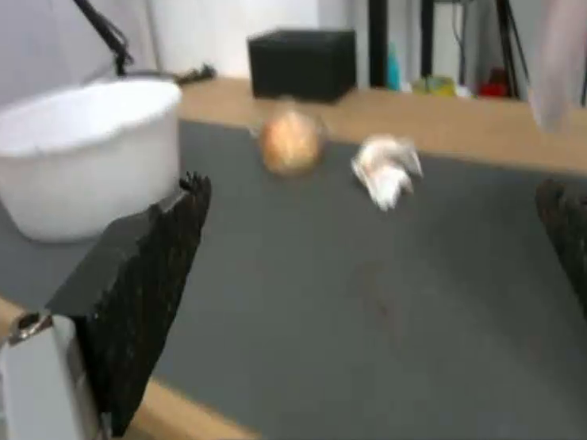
real distance the white bowl at <80, 157> to the white tissue at <384, 163>:
33.2 centimeters.
the white tissue at <384, 163> span across:
7.6 centimeters.
closest between the white bowl at <80, 157> and the white tissue at <384, 163>:
The white bowl.
